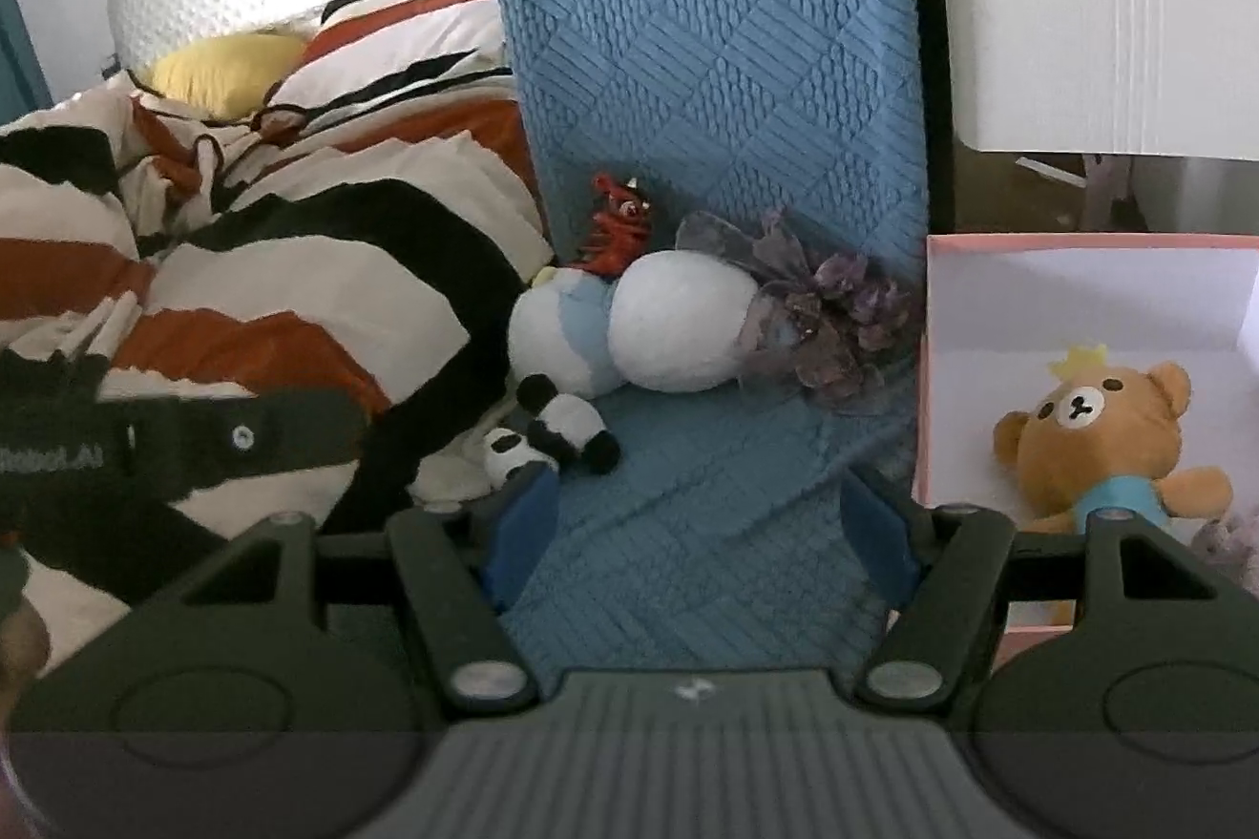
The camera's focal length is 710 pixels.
**Suppose the brown bear plush near (1103,433) and the panda plush near (555,433) traded spots. Would the brown bear plush near (1103,433) then be farther from the camera than the panda plush near (555,433)?**
yes

**For a grab at the centre of this view, which way should the robot correct to get the brown bear plush near (1103,433), left or right?**
right

